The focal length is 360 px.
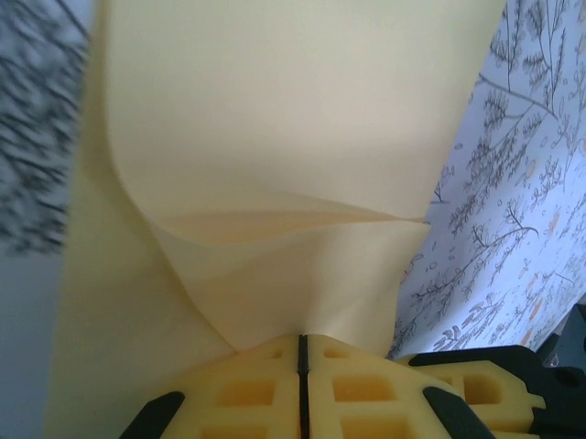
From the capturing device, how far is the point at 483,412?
96 millimetres

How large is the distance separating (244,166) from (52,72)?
0.031m

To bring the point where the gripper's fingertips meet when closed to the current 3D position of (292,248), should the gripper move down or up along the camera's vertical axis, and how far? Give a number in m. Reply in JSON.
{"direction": "up", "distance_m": 0.028}

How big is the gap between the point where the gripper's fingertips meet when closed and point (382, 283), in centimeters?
3.3

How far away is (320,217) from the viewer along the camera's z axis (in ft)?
0.272

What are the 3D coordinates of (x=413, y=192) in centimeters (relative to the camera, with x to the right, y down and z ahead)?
(3.5, -0.8, 10.5)

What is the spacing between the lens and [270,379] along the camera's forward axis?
7.0cm

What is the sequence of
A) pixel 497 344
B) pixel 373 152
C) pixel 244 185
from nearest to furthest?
pixel 244 185
pixel 373 152
pixel 497 344

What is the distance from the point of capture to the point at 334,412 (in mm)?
58

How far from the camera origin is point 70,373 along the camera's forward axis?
57mm

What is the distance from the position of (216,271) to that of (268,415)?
2.7 centimetres

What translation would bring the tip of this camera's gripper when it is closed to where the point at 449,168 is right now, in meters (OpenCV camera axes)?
(0.047, -0.051, 0.021)

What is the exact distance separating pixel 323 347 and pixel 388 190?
0.044 m

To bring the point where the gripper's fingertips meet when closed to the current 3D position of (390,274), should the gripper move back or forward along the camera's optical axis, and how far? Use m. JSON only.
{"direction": "forward", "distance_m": 0.018}

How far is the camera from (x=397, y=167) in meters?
0.096

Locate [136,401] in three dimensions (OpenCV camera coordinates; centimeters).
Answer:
(-3.1, 3.5, 6.8)

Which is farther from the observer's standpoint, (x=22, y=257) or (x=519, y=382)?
(x=519, y=382)

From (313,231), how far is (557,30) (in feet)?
0.414

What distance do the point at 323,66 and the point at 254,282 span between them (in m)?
0.046

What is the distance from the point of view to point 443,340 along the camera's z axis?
0.563 feet

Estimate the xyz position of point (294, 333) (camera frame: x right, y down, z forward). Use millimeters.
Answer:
(0, 29, 91)

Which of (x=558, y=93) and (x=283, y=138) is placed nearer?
(x=283, y=138)

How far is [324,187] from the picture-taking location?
8.0cm

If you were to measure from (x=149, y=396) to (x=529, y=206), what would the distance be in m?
0.194

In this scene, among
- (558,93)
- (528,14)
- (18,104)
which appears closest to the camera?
(18,104)

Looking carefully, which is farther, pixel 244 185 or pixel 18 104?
pixel 244 185

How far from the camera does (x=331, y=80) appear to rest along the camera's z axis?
0.231 ft
